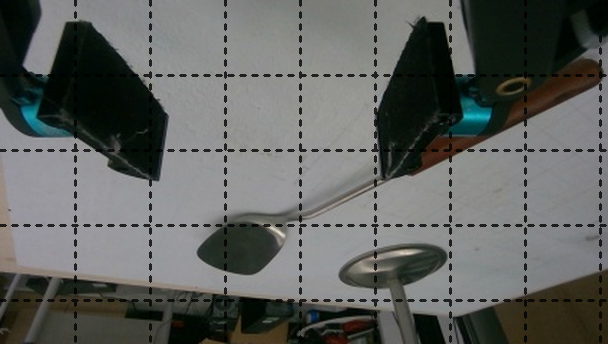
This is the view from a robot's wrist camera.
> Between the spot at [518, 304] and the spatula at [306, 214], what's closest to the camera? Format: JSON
{"result": "spatula at [306, 214]"}
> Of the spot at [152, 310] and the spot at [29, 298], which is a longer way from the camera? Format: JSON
{"result": "spot at [152, 310]"}
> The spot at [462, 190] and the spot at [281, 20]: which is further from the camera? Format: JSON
{"result": "spot at [462, 190]"}
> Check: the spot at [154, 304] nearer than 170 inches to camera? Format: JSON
{"result": true}
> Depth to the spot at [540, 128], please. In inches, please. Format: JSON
{"result_in": 9.2}
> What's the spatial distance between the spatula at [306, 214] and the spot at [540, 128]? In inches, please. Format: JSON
{"result_in": 7.9}
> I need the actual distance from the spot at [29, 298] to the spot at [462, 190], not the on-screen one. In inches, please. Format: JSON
{"result_in": 94.9}
